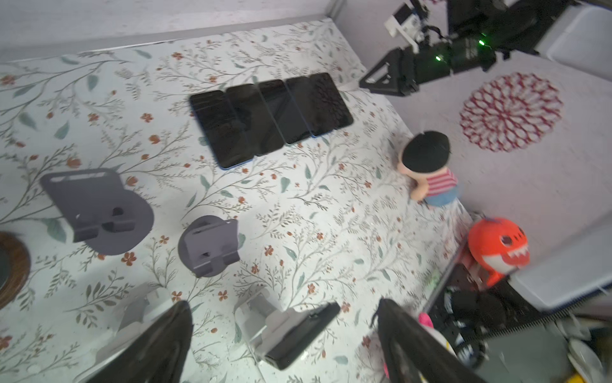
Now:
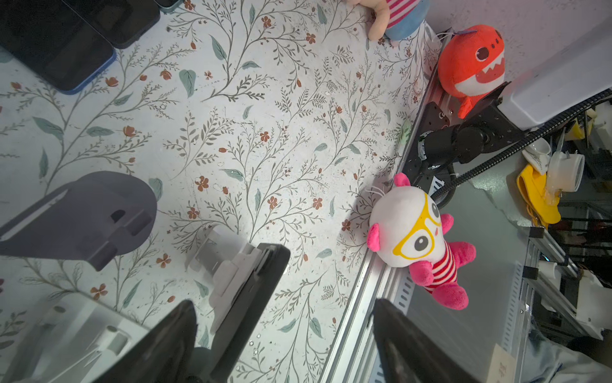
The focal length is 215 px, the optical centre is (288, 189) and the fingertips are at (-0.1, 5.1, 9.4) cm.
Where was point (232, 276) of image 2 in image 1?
[284, 321]
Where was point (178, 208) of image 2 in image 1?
[247, 261]
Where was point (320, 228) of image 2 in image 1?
[343, 332]
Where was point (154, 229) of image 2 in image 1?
[227, 268]
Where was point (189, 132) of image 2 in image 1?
[273, 213]
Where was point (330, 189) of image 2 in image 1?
[358, 300]
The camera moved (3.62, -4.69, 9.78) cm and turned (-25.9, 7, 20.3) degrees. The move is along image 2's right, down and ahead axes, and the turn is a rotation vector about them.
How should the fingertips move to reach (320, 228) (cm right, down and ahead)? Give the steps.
Same point in image 1: (343, 332)
Lens distortion: small, but non-square pixels can throw off triangulation
Depth: about 33.3 cm
Right of the camera: about 5.0 cm
Down from the camera: about 5.6 cm
From the fingertips = (right, down, depth) - fingertips = (5.0, 5.6, 33.3) - (-0.1, 5.1, 9.4) = (5.1, 0.5, 23.9) cm
Between the fingers? no
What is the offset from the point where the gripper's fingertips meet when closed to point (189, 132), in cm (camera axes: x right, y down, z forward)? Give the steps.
Same point in image 1: (273, 213)
Lens distortion: small
Without the rotation = (273, 213) rotated by (25.9, -7, -20.3) degrees = (237, 124)
Disparity in x = 237 - 189 = 48 px
Pixels from centre = 237 - 288 = -51 px
Depth = (focal length * move right - pixels from centre * move ahead) / disparity = (215 * 3.62 - (-51) * 9.78) / 48 = (778.3 - (-498.78)) / 48 = 1277.08 / 48 = 26.6 cm
Right of the camera: about -12.3 cm
Down from the camera: about -6.6 cm
From the fingertips = (right, down, depth) - fingertips = (-12.3, -6.6, 26.6) - (-0.1, 5.1, 9.4) = (-12.2, -11.7, 17.2) cm
Between the fingers? no
